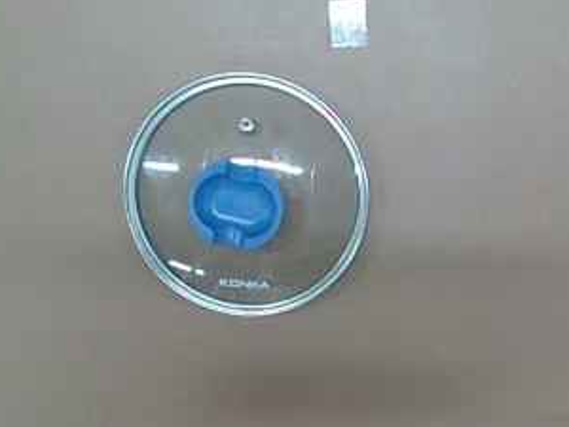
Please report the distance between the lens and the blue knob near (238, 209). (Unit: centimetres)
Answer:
around 47.5 centimetres
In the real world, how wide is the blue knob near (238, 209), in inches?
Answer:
around 2.4 inches
